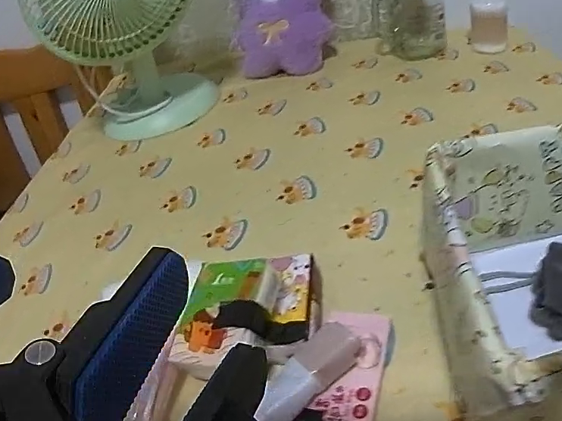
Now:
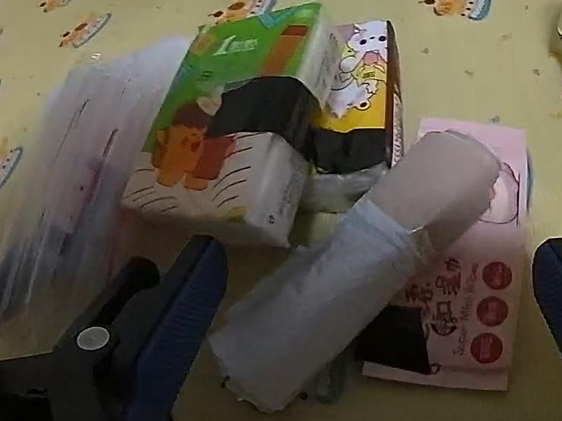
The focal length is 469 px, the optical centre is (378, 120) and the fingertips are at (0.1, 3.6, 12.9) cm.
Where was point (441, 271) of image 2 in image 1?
[333, 392]
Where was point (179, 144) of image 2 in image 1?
[198, 331]
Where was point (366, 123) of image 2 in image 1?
[295, 318]
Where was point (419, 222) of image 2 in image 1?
[315, 370]
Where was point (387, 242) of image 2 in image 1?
[303, 380]
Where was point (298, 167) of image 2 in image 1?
[259, 343]
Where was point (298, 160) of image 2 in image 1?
[259, 339]
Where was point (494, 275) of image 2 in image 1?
[361, 394]
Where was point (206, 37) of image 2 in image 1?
[206, 272]
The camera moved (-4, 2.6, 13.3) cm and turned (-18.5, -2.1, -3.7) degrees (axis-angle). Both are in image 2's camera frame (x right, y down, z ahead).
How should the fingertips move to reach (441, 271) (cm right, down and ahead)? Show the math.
Same point in image 1: (333, 392)
Lens distortion: too large to triangulate
Depth ≈ 12.6 cm
Right of the camera = (x − centre x) × depth / focal length = (441 − 378) × 12.6 / 469 = 1.7 cm
Down from the camera = (y − centre y) × depth / focal length = (271 − 120) × 12.6 / 469 = 4.1 cm
From the fingertips = (right, down, depth) − fingertips = (1.7, 4.1, 12.6) − (0.1, 3.6, 12.9) = (1.6, 0.5, -0.3) cm
Is that point where the fingertips would close? yes
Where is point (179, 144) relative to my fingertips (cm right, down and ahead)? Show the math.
Same point in image 1: (198, 331)
Lens distortion: too large to triangulate
Depth ≈ 12.4 cm
Right of the camera ≈ -5.7 cm
Down from the camera ≈ 0.7 cm
From the fingertips = (right, down, depth) − fingertips = (-5.7, 0.7, 12.4) − (0.1, 3.6, 12.9) = (-5.8, -2.9, -0.5) cm
Is that point where the fingertips would close? no
